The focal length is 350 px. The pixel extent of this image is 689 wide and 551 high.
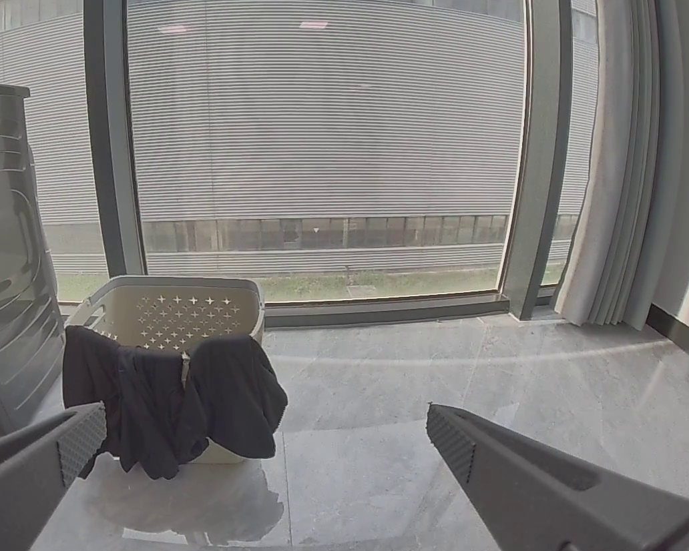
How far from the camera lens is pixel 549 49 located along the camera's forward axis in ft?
3.277

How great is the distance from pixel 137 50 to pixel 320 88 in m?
0.589

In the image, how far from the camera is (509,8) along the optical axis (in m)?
1.015

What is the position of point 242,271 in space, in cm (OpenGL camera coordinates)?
(-35.3, 1.0, -117.8)

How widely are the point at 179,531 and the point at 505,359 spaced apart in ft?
3.401

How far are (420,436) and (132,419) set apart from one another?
64.5 cm

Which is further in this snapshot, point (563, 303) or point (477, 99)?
point (563, 303)

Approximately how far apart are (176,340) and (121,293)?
0.180 meters

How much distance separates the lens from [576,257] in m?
1.246

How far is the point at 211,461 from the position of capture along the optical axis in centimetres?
66.3

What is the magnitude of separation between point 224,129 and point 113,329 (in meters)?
0.676

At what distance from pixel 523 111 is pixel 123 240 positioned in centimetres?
146.8

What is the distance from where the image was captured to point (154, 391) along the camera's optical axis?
0.525 meters

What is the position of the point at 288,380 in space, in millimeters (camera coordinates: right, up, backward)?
(-152, -301, -968)

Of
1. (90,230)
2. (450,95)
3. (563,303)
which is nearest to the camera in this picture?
(90,230)

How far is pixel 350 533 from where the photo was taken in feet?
1.926

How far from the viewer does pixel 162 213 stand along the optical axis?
3.341ft

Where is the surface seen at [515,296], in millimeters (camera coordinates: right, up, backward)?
(687, -92, -1381)

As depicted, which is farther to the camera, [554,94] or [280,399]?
[554,94]

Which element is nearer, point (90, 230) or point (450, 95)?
point (90, 230)

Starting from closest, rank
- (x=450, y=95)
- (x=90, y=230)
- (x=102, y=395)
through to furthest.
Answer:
(x=102, y=395)
(x=90, y=230)
(x=450, y=95)

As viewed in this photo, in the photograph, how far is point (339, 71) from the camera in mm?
977

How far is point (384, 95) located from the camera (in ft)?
3.425
